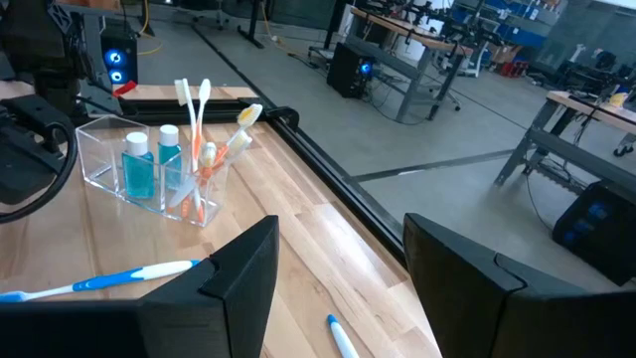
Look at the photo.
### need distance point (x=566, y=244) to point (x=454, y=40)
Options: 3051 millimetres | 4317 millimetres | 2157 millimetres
2157 millimetres

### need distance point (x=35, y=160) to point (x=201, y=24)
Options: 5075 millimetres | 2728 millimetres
5075 millimetres

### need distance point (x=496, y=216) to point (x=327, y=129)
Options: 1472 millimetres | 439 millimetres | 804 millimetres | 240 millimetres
1472 millimetres

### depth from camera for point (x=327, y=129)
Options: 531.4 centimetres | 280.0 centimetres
280.0 centimetres

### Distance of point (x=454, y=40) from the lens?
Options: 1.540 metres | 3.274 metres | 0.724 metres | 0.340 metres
3.274 metres

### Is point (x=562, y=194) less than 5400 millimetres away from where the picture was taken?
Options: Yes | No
Yes

